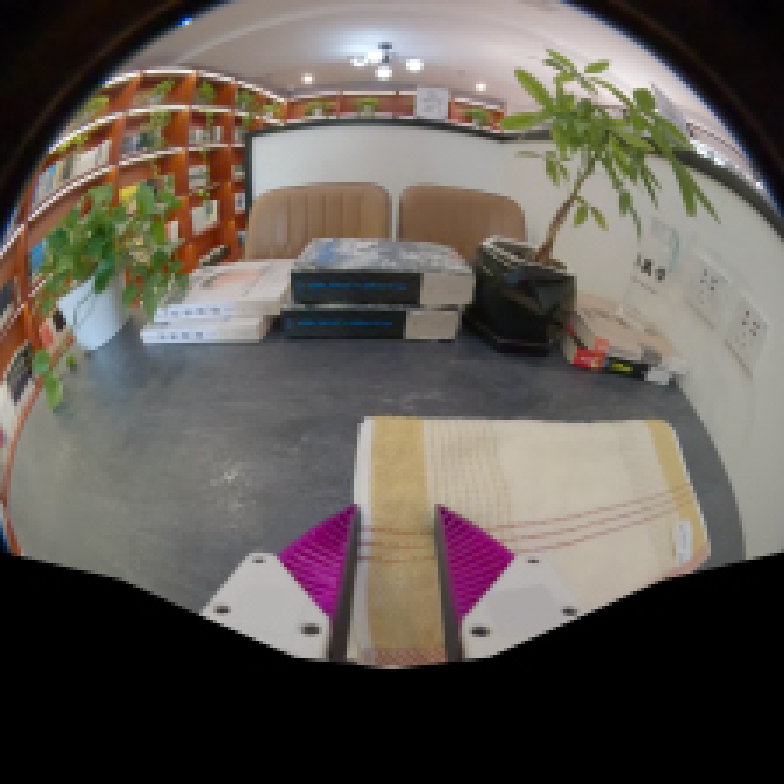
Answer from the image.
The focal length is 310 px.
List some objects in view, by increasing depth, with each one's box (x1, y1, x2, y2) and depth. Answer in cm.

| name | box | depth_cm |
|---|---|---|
| beige striped cloth | [354, 416, 710, 668] | 18.2 |
| thick black book | [290, 238, 476, 308] | 30.3 |
| black plant pot | [466, 238, 578, 354] | 30.9 |
| white book | [140, 315, 273, 346] | 33.1 |
| thick black book | [280, 304, 462, 340] | 33.2 |
| white book | [154, 259, 294, 322] | 35.1 |
| brown leather chair | [245, 182, 392, 259] | 72.1 |
| brown leather chair | [399, 186, 525, 262] | 76.6 |

